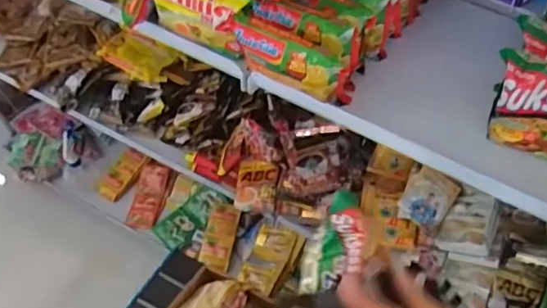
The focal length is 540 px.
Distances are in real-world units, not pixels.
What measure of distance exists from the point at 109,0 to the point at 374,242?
0.602 meters

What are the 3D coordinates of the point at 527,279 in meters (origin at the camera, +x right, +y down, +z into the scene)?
(0.429, 0.214, 0.868)

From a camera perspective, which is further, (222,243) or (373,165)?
(222,243)

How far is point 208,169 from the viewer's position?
1.072m

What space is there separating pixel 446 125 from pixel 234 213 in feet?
2.005

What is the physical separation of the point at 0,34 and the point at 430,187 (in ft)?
3.402

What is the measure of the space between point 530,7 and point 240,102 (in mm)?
582

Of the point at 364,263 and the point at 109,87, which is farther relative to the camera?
the point at 109,87

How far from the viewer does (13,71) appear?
4.113 ft

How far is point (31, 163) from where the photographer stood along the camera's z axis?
5.135ft

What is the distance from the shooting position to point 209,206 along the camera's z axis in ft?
4.713

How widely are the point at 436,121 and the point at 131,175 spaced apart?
863 mm

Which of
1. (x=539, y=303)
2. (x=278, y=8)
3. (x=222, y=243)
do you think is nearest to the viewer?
(x=278, y=8)

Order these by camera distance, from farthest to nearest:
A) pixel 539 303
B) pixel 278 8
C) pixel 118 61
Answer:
pixel 118 61, pixel 539 303, pixel 278 8

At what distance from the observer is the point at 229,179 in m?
1.045

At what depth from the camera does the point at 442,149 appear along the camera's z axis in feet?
3.267

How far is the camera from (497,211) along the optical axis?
0.899m

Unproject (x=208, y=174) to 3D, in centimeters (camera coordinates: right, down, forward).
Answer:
(-11.9, 3.9, 106.7)

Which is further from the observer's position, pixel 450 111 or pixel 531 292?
pixel 450 111

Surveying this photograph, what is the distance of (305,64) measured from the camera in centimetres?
60.1

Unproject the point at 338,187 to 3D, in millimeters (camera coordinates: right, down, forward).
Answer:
(119, 61, 985)

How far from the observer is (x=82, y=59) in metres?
1.236

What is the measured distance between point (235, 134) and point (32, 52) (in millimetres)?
538
